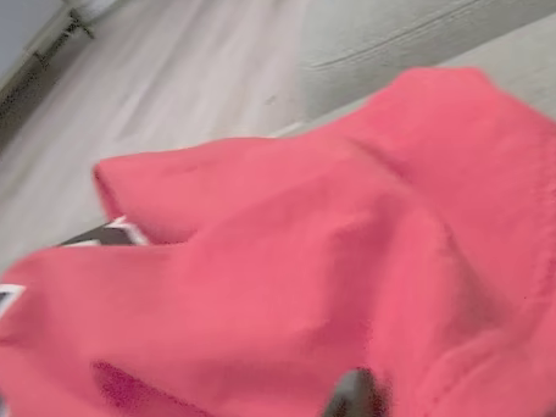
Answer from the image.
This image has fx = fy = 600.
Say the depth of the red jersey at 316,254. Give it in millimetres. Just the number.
122

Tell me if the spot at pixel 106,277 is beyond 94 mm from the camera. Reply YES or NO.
YES.

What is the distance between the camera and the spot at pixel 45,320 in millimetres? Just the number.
155

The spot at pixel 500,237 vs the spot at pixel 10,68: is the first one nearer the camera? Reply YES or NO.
YES.

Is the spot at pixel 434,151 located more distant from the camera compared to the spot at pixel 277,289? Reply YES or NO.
YES.

